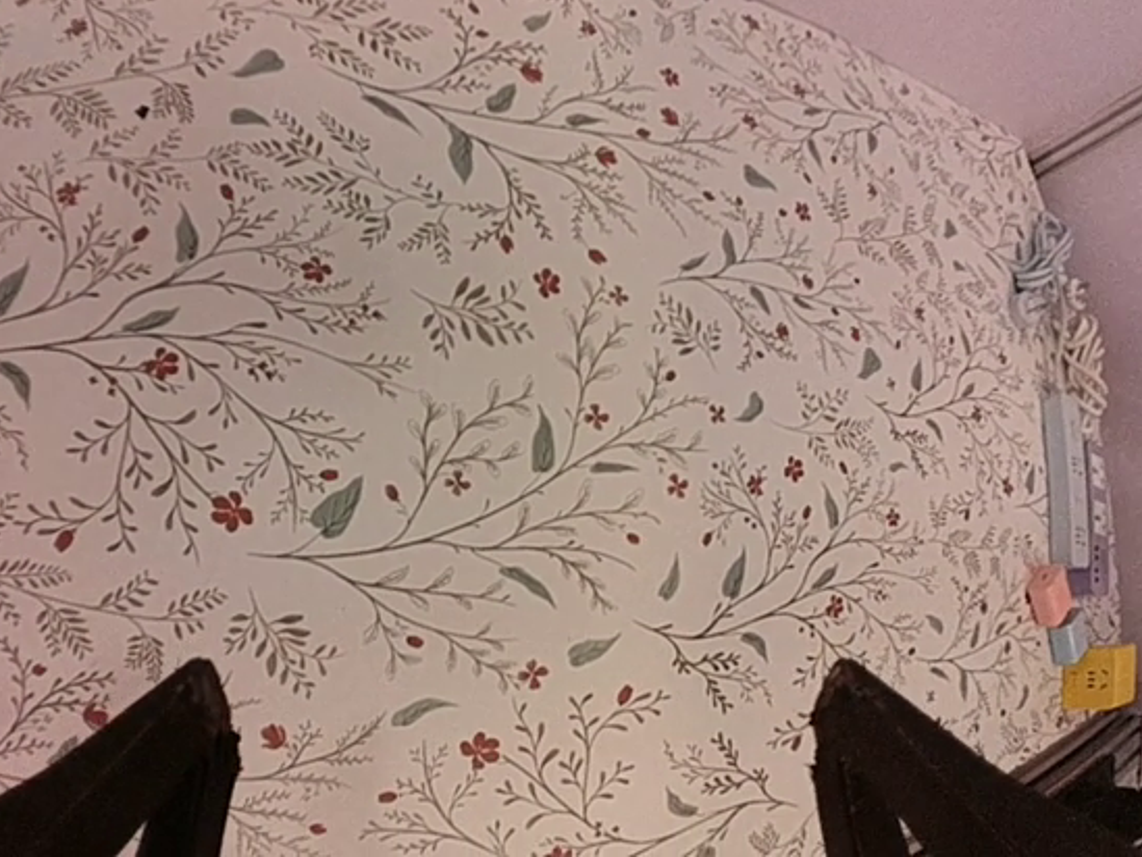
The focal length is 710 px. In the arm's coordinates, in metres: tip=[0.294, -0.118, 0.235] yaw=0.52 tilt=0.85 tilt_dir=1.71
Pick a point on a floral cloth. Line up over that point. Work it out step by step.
Floral cloth: at (417, 310)
Going straight down, the gripper lands at: (320, 619)
Offset right in the picture ≈ 0.038 m
Offset up in the picture ≈ 0.156 m
Picture right, in the arm's axes = (cos(yaw), sin(yaw)) = (cos(0.52), sin(0.52)) = (0.868, 0.497)
Picture up, in the arm's axes = (-sin(yaw), cos(yaw)) = (-0.497, 0.868)
Move = offset right * picture right + offset up * picture up = 0.038 * (0.868, 0.497) + 0.156 * (-0.497, 0.868) = (-0.045, 0.154) m
Target = tip + move = (0.294, -0.118) + (-0.045, 0.154) = (0.249, 0.036) m
Length of the move = sqrt((-0.045)^2 + 0.154^2) = 0.160 m
Lined up to begin with (within 0.02 m)? 0.160 >= 0.02, so no
